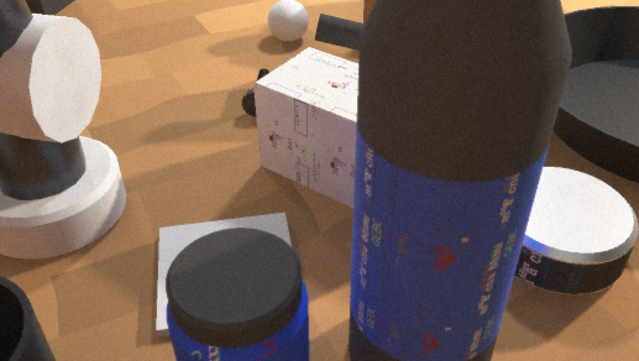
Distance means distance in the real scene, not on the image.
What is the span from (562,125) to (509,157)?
0.906 feet

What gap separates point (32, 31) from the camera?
1.091 ft

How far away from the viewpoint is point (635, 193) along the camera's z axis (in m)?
0.447

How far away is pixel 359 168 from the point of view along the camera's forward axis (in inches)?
10.16

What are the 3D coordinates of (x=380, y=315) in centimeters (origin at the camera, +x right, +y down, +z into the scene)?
(2.7, 6.1, 28.8)

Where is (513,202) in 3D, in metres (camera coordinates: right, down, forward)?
(0.073, 0.008, 0.238)

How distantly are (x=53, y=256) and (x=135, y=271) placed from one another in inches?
2.06

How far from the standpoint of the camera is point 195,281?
264mm

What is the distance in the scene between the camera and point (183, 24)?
2.145 feet

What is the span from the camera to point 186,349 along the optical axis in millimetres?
262

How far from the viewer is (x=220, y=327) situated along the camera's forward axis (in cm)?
24.7

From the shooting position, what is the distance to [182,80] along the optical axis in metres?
0.567

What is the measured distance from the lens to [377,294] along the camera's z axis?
0.282 metres

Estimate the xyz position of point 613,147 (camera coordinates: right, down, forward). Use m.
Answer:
(0.202, -0.023, 0.434)
